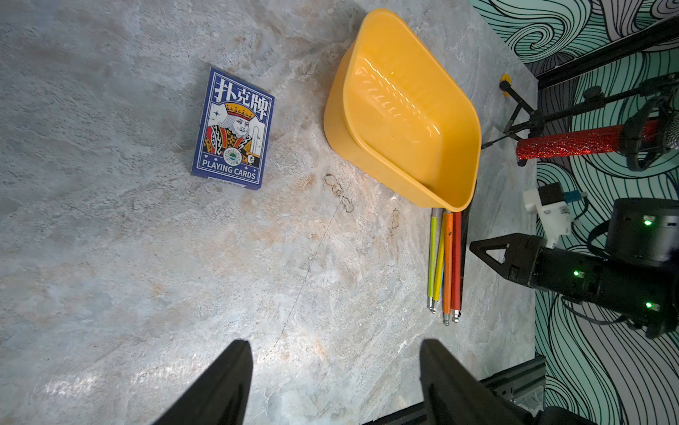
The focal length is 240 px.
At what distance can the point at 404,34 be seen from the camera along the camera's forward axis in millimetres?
291

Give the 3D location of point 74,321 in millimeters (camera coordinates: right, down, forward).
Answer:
(-192, 73, 173)

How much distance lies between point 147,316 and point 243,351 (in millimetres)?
165

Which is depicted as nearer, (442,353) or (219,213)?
(442,353)

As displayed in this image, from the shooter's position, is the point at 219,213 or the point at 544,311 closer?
the point at 219,213

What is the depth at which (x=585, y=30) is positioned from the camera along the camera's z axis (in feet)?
1.78

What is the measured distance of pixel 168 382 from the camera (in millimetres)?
200

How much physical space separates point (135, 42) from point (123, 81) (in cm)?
3.4

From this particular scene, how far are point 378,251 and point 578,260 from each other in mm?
265

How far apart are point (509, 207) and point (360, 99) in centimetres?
44.1

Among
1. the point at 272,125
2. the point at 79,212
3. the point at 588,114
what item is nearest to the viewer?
the point at 79,212

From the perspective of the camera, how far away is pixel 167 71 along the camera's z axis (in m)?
0.21

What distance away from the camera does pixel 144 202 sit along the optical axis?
0.20 m

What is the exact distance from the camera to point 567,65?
622mm

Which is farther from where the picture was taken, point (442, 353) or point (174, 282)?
point (174, 282)

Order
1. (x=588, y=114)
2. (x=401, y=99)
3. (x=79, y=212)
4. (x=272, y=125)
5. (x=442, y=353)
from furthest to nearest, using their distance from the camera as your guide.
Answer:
(x=588, y=114) → (x=401, y=99) → (x=272, y=125) → (x=79, y=212) → (x=442, y=353)

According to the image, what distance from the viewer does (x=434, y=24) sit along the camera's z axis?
16.44 inches

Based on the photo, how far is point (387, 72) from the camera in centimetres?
33.7

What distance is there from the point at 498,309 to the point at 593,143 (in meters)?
0.32

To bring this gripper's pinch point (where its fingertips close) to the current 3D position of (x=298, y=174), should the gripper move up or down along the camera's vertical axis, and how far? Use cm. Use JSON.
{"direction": "up", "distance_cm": 9.4}

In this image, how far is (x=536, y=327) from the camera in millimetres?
635

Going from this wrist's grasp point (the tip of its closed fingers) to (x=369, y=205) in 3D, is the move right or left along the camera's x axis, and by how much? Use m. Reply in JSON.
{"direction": "right", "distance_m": 0.046}

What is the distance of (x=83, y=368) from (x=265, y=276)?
14.2 cm

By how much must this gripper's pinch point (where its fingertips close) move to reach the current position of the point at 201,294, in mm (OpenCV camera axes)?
(-122, 17, 121)

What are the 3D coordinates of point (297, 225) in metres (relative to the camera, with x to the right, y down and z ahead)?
(-0.043, 0.012, 0.267)

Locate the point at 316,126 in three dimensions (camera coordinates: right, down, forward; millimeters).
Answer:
(-23, -99, 285)

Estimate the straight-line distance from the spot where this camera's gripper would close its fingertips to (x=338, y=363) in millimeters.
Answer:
225
